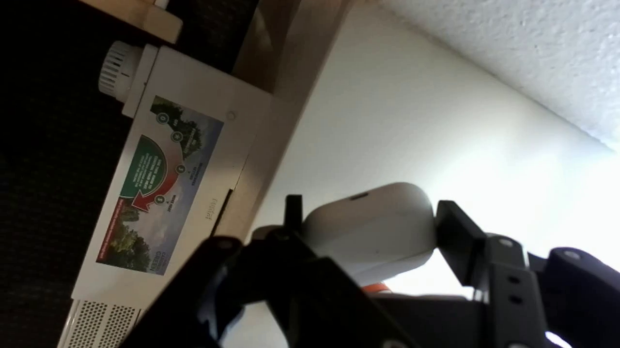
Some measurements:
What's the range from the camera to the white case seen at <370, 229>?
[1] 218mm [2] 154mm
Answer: [2]
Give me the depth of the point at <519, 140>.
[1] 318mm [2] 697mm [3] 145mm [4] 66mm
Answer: [1]
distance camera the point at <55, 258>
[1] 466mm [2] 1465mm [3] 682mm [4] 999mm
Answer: [4]
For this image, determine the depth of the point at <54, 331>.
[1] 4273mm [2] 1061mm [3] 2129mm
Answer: [2]
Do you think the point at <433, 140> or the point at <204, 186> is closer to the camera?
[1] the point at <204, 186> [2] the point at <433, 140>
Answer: [2]
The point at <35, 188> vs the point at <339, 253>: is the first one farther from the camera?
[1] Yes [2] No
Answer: [1]
